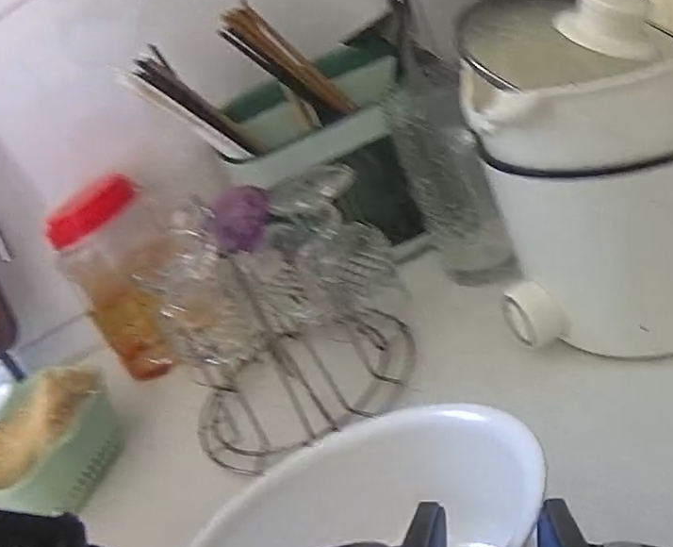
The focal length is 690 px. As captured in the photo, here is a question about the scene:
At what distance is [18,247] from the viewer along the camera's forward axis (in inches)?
25.80

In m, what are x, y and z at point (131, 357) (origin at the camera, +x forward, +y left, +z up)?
(0.619, 0.191, -0.073)

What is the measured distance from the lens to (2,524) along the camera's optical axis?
11.8 cm

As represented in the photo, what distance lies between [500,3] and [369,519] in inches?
12.66

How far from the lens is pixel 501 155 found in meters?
0.36

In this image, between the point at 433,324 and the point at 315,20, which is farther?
the point at 315,20

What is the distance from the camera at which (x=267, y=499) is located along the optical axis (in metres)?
0.20

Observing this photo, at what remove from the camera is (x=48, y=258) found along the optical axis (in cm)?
67.1

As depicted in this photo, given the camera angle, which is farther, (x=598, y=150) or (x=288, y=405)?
(x=288, y=405)

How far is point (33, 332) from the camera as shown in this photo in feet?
2.32

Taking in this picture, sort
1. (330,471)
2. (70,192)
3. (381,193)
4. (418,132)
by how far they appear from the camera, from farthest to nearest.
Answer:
(70,192)
(381,193)
(418,132)
(330,471)

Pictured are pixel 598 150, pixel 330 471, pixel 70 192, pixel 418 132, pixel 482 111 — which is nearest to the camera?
pixel 330 471

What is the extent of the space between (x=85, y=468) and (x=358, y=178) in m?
0.31

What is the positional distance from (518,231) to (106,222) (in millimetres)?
357

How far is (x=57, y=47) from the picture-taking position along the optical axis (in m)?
0.59

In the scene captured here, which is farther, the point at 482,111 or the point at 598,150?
the point at 482,111

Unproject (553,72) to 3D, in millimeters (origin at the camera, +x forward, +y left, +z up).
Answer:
(326, -105, 103)

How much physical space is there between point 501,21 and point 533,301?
0.543 feet

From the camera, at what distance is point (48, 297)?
0.69 m

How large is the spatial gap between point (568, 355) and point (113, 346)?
40.9 centimetres

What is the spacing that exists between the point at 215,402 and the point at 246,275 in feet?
0.39

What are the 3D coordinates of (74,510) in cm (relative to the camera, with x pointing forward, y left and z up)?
(50.0, 21.4, -17.8)

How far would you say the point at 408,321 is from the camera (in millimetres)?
520
